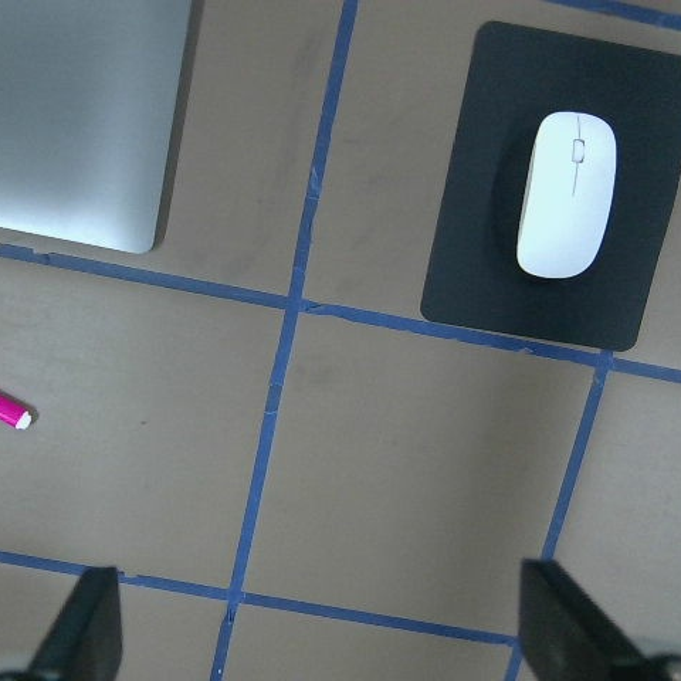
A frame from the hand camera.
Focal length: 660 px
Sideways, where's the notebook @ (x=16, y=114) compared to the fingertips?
Estimate: 0.183 m to the left.
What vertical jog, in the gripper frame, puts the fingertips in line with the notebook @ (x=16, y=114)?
The gripper should go 0.179 m up.
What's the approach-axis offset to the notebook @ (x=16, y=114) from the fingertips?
That'd be 0.309 m.
